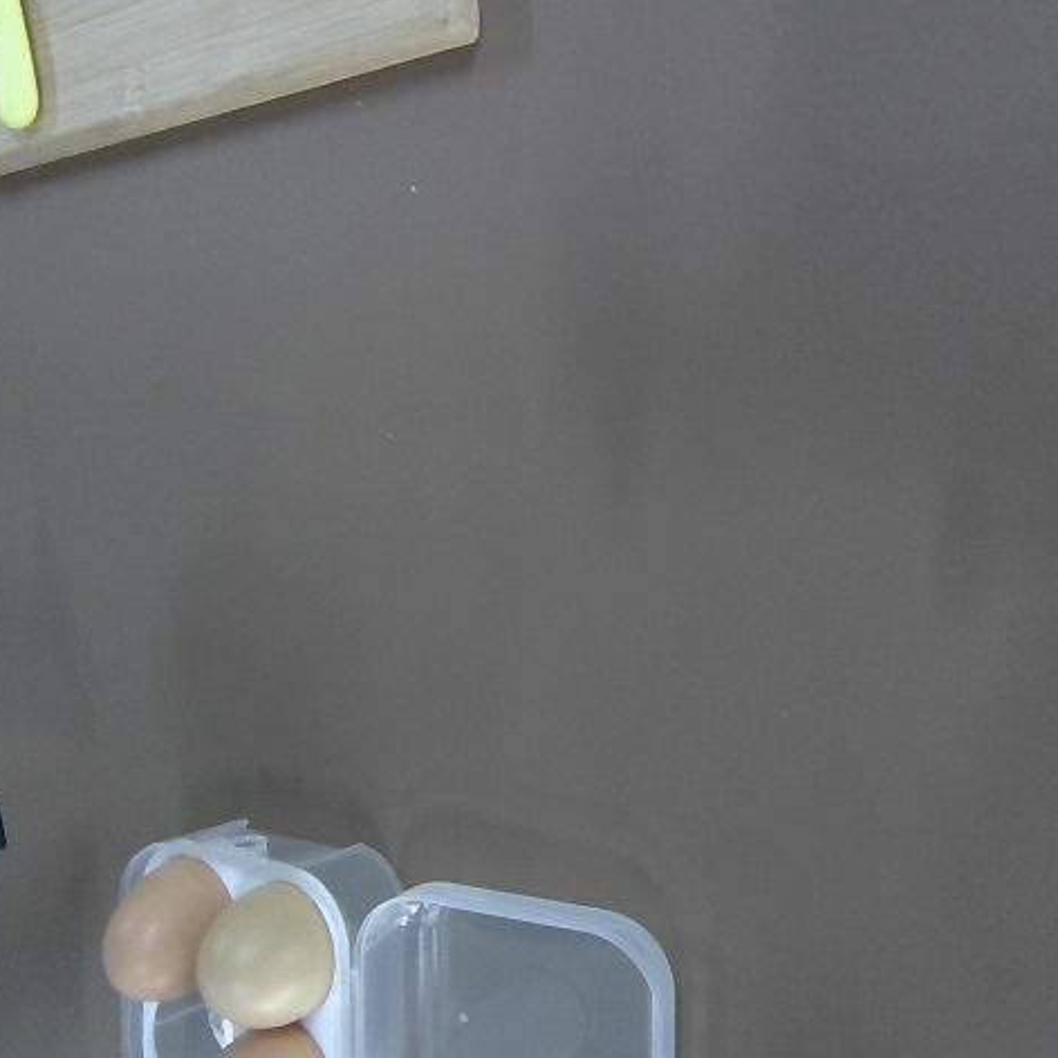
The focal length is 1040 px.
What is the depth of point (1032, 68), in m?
0.260
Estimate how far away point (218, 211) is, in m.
0.391
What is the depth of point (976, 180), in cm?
26.7
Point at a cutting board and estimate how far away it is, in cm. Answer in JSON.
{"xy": [140, 59], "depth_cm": 38.3}
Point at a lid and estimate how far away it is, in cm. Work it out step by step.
Location: (465, 969)
Opposite edges: (355, 970), (669, 970)
Apparent size = 669 - 355 = 314 px
Real size ≈ 10.0 cm
Distance from the camera = focal length * real size / apparent size = 1040 * 10.0 / 314 = 33.1 cm
